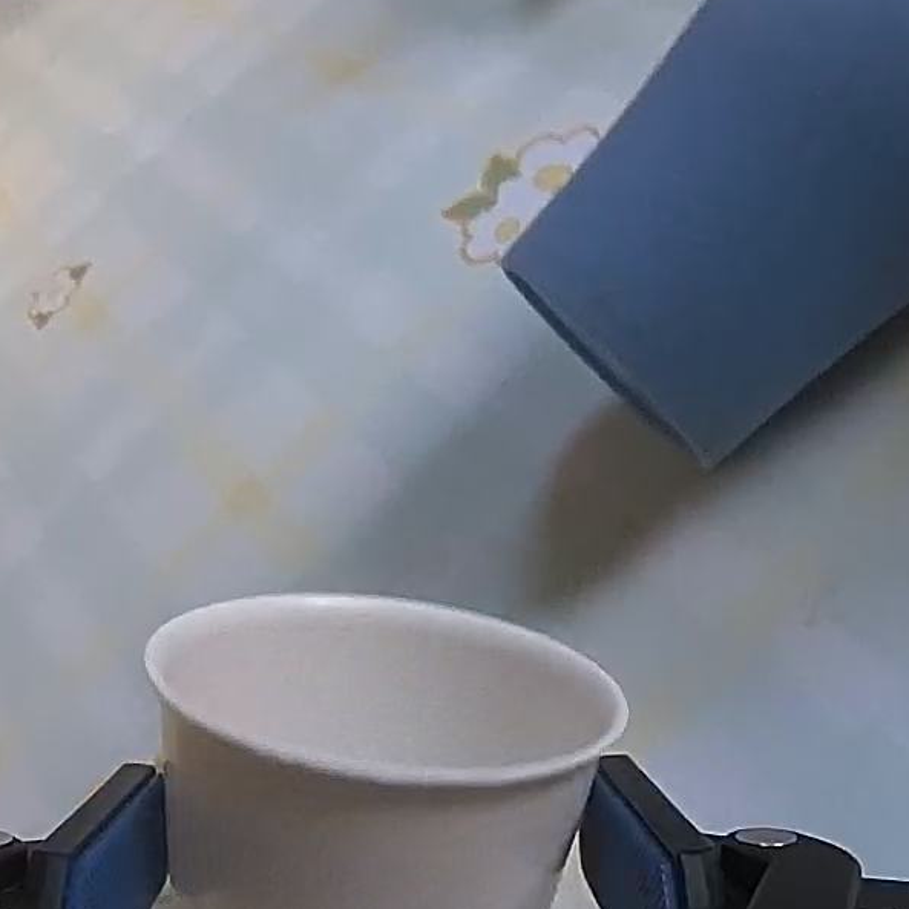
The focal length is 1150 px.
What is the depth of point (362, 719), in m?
0.144
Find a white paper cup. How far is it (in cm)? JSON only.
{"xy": [376, 828], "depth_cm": 11.0}
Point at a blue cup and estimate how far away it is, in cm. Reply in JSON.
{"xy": [813, 138], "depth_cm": 16.3}
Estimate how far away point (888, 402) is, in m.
0.195
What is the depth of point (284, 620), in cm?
14.8
